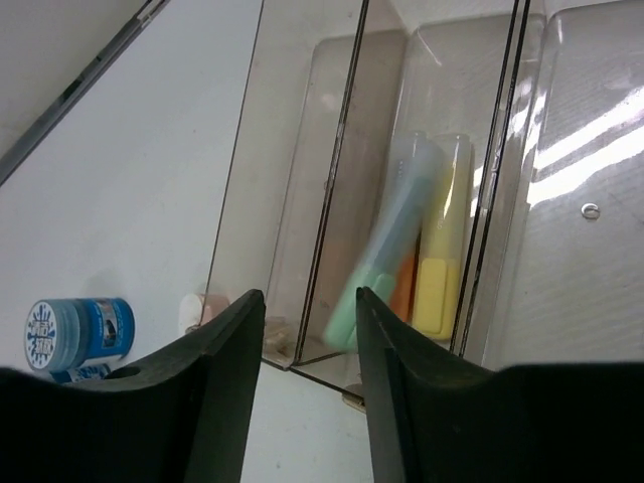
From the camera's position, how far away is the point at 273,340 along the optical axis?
238mm

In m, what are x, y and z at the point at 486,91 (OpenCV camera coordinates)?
(0.096, -0.091, 0.233)

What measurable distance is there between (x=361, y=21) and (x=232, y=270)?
0.677ft

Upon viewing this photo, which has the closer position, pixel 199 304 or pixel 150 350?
pixel 199 304

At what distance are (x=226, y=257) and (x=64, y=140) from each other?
1.100 feet

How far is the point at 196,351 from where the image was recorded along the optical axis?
0.284ft

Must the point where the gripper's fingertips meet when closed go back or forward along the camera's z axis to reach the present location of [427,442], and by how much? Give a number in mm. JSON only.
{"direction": "back", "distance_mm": 93}

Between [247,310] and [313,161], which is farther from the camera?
[313,161]

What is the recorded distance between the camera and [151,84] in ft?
1.366

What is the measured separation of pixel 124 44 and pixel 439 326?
0.469m

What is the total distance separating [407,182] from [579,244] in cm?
9.4

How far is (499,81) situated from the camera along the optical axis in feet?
0.743

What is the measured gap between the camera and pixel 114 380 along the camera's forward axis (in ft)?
0.218

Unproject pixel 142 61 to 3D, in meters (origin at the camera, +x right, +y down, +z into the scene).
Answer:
(-0.198, -0.199, 0.430)

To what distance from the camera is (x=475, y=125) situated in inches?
9.24

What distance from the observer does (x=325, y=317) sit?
0.228 metres

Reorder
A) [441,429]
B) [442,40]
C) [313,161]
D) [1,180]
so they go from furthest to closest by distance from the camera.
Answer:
[1,180] → [313,161] → [442,40] → [441,429]

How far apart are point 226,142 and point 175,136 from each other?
0.237 ft

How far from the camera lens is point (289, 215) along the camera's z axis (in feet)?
0.994

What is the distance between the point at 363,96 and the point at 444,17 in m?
0.085

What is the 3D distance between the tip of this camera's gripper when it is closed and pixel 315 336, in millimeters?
80

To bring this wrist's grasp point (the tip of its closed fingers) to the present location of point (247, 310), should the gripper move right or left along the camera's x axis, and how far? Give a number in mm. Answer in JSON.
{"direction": "left", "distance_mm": 17}

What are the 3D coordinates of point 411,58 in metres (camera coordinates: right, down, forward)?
(0.057, -0.122, 0.261)

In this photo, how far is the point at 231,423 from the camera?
3.73 inches

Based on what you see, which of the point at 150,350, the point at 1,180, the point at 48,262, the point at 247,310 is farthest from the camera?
the point at 1,180

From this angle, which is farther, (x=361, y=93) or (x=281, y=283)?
(x=281, y=283)

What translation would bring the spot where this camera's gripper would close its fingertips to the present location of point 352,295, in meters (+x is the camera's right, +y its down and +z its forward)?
(0.021, 0.009, 0.072)
